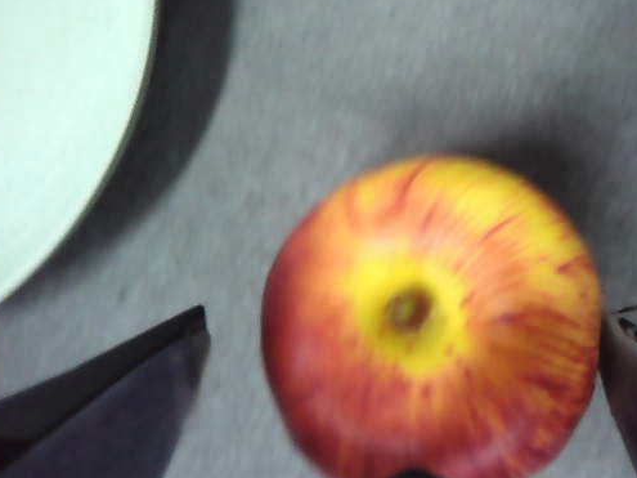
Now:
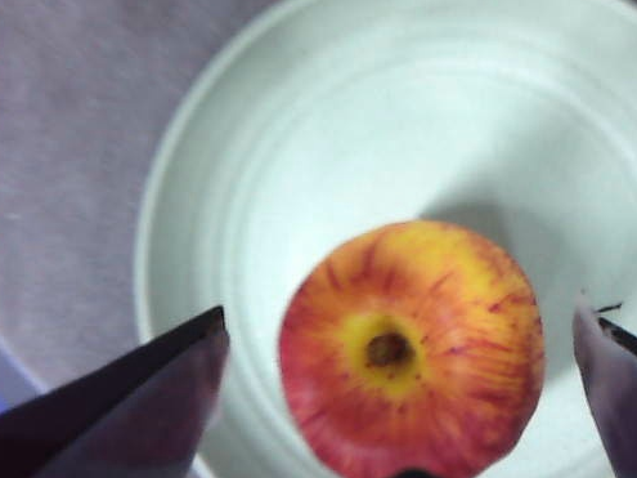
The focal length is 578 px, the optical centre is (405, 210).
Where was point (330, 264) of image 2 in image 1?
moved
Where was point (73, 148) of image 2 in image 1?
out of view
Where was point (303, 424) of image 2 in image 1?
moved
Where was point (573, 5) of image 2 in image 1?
out of view
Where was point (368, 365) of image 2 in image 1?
moved
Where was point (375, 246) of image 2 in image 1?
moved
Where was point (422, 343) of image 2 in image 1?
moved
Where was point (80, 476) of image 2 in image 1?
on the gripper
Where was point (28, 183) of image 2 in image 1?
out of view
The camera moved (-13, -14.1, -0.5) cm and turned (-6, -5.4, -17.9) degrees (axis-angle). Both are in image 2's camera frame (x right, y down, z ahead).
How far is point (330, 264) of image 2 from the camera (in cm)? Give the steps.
Match in image 1: it moved, so can't triangulate
Estimated depth ≈ 14.8 cm
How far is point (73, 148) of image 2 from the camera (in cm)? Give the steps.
Match in image 1: out of view, so can't triangulate
Estimated depth ≈ 23.2 cm
